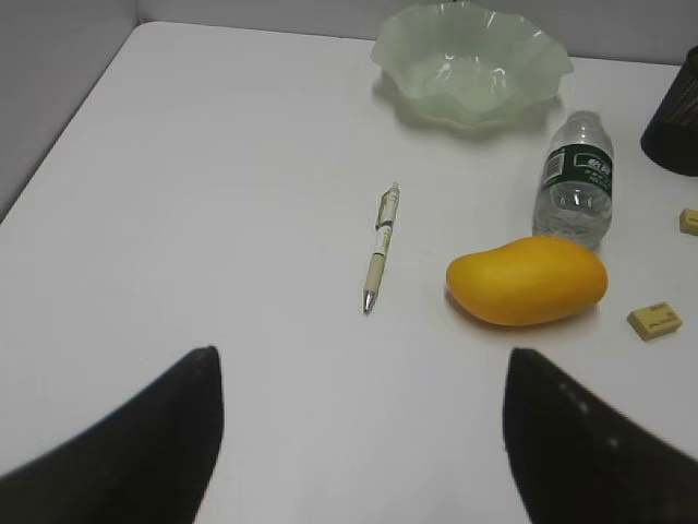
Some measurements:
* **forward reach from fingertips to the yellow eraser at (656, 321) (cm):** 26.6
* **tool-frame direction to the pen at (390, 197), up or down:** down
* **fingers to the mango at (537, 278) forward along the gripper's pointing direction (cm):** 24.9
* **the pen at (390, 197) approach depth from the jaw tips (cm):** 37.4
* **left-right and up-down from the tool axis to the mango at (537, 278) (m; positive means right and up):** (0.129, -0.086)
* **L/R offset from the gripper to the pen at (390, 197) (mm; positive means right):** 33
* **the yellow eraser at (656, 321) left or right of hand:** right
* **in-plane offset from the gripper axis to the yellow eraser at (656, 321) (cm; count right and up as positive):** (23.0, -12.9)
